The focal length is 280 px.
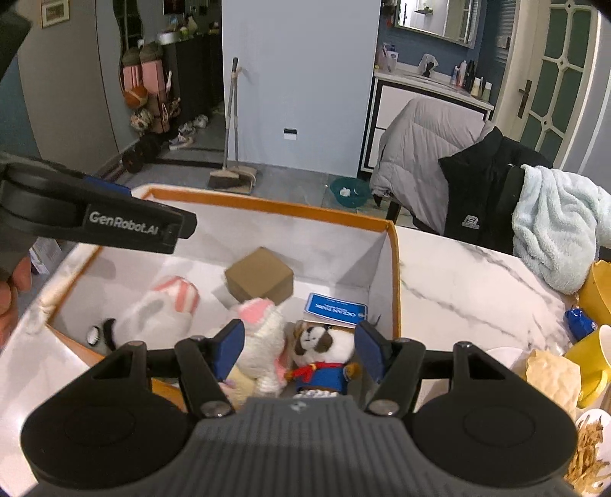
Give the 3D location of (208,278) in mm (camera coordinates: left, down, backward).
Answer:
(123, 29, -370)

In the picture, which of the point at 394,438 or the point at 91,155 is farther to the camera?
the point at 91,155

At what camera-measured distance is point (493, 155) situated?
0.570 m

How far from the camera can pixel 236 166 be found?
1850 millimetres

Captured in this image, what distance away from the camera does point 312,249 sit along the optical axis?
33.7 centimetres

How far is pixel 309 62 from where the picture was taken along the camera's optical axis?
4.507ft

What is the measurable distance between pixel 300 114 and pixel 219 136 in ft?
3.844

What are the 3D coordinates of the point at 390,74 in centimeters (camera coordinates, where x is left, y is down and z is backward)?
(-54.5, -110.8, -142.2)

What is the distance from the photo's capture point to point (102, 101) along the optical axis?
171.3cm

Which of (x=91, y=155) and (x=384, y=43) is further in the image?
(x=91, y=155)

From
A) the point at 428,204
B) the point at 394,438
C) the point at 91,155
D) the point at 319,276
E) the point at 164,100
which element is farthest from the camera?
the point at 164,100

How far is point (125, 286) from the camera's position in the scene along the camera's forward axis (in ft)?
0.977

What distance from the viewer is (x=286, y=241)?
338 mm

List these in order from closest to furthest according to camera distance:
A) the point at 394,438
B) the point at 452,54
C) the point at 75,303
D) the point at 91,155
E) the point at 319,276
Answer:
the point at 394,438
the point at 75,303
the point at 319,276
the point at 452,54
the point at 91,155

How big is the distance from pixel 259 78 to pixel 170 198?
1547 mm

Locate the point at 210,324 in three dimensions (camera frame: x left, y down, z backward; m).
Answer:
(0.107, 0.079, -0.322)

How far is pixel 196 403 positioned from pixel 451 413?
58 mm

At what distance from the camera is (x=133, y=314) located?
0.806 ft

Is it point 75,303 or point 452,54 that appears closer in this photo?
point 75,303

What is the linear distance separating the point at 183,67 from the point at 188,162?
111.3cm

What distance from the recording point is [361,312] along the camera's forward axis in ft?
0.894

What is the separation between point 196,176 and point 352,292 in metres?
1.907

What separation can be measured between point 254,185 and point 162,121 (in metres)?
1.327
